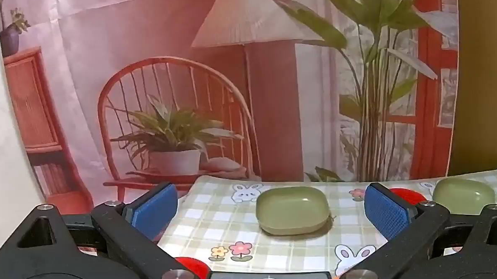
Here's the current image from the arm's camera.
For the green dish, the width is 150 millimetres.
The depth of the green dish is 636 millimetres.
